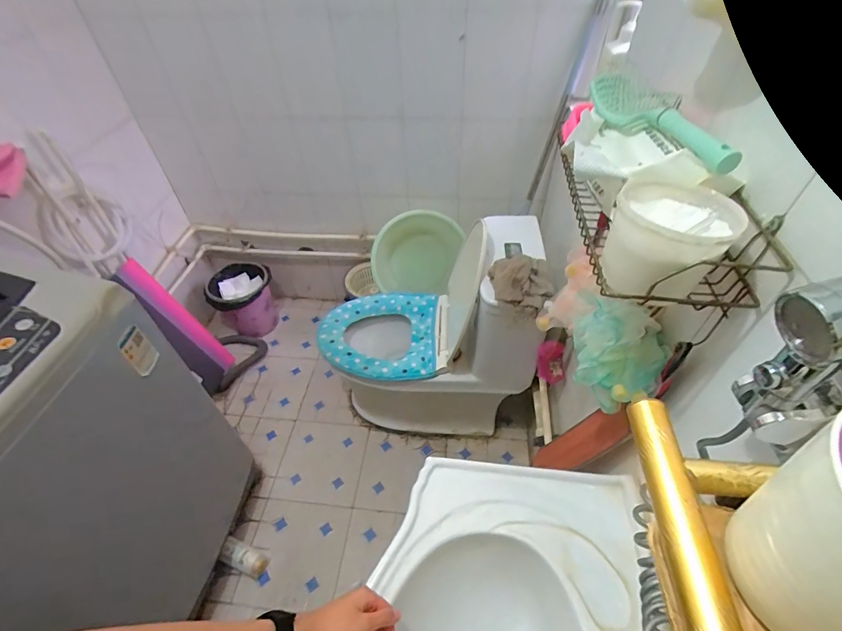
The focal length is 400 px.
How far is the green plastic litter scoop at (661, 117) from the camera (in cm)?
47.3
